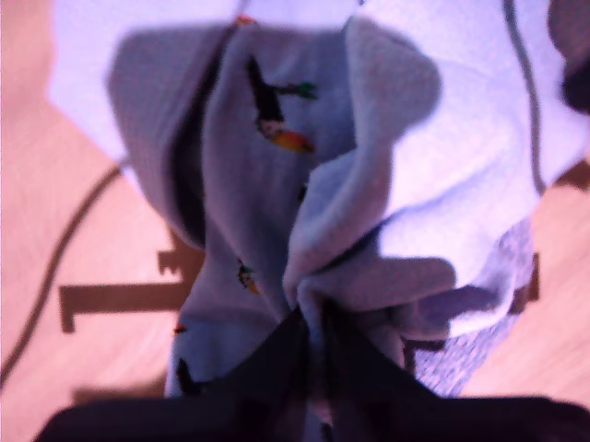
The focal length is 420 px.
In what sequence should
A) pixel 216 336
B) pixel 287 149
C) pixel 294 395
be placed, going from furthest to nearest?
pixel 216 336 → pixel 287 149 → pixel 294 395

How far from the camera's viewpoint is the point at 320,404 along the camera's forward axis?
0.367 ft

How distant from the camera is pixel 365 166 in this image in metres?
0.098

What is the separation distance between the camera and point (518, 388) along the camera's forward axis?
162 millimetres

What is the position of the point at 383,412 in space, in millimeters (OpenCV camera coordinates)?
(12, 28, 64)

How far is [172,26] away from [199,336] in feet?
0.375

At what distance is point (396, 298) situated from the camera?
111mm

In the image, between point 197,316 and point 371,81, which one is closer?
point 371,81

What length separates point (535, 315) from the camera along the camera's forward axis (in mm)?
160

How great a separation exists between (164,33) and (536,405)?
6.29 inches

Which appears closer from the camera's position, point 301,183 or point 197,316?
point 301,183

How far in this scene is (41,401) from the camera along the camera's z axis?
16.6 centimetres

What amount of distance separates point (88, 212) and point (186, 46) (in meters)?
0.073

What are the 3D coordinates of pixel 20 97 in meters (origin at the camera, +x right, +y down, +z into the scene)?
(-0.107, -0.049, 0.159)

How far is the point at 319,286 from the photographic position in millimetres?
109

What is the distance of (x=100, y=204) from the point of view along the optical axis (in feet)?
0.529

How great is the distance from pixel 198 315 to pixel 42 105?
0.327 ft

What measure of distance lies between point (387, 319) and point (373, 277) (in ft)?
0.075

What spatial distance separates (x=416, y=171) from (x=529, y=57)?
0.239ft

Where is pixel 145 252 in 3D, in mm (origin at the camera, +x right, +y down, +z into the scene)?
(-61, 10, 162)

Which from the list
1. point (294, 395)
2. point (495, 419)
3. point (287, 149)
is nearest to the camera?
point (495, 419)

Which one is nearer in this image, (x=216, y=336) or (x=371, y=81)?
(x=371, y=81)

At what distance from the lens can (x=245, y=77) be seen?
0.436 feet
